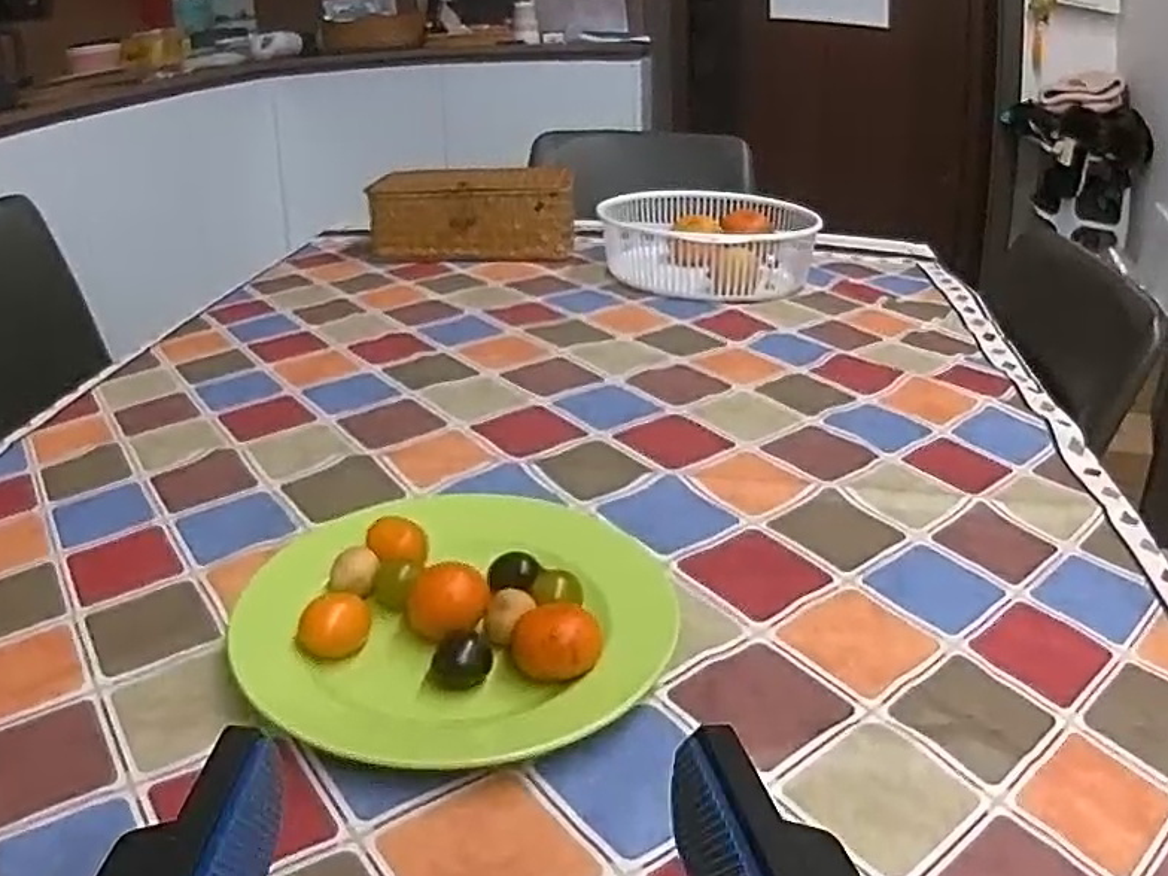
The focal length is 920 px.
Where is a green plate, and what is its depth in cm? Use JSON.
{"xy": [346, 724], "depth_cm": 38.5}
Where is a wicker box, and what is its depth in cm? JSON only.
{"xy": [473, 213], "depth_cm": 109.2}
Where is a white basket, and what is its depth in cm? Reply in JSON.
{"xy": [706, 243], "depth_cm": 88.4}
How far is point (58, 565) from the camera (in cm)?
53.7
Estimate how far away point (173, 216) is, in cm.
172.2
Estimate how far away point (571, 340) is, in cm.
84.0
